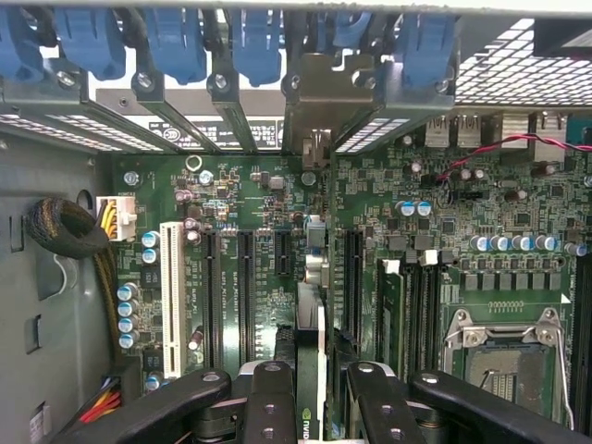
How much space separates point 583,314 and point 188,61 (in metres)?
0.26

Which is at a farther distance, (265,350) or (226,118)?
(265,350)

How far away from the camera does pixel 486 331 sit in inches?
8.59

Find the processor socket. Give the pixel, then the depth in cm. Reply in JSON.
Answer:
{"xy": [503, 355], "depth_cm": 22.0}

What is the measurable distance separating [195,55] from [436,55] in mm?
58

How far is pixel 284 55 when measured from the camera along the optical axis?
0.10m

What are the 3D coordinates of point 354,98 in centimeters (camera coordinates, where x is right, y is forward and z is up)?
(1.6, 10.0, 3.5)

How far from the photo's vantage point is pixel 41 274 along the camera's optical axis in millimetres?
154

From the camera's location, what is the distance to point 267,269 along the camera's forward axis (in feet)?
0.70

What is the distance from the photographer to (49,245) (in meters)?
0.14

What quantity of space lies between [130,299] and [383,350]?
0.15 meters

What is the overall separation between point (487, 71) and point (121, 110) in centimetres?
12.8

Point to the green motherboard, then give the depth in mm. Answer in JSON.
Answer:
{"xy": [249, 198], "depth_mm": 208}

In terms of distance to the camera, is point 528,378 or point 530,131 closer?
point 530,131

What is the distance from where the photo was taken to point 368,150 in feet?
0.66

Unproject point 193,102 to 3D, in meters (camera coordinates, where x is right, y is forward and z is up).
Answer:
(-0.030, 0.108, 0.037)

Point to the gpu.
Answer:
[313, 311]

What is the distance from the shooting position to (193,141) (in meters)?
0.18

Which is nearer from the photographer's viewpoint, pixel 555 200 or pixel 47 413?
pixel 47 413

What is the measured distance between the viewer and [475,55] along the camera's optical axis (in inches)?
4.58
